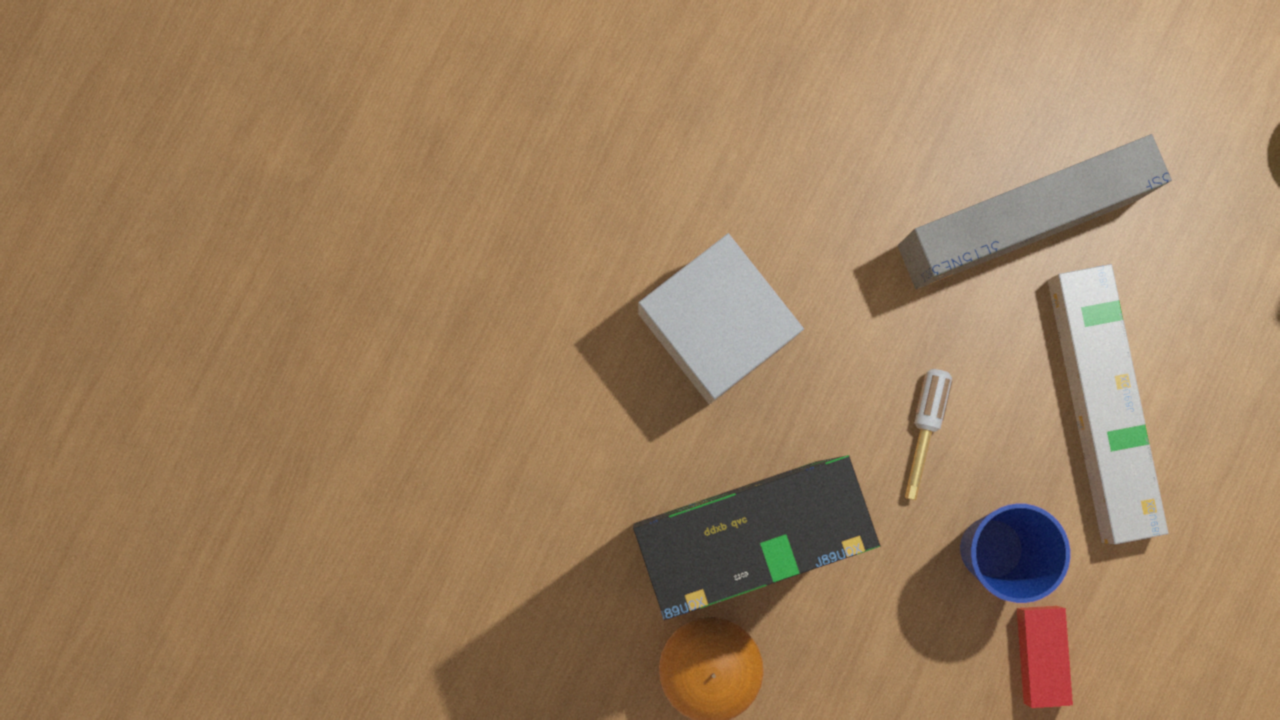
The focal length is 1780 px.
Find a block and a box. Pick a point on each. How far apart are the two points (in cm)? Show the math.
Block: at (1044, 656), depth ≈ 129.8 cm
Box: at (719, 319), depth ≈ 126.1 cm
Gap across the image ≈ 34.2 cm
Depth gap = 129.8 − 126.1 = 3.7 cm
Straight-line distance = √(gap across the image² + depth gap²) = √(34.2² + 3.7²) = 34.4 cm
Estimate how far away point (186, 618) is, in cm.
132.6
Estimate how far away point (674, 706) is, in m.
1.280
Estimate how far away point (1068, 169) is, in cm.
126.6
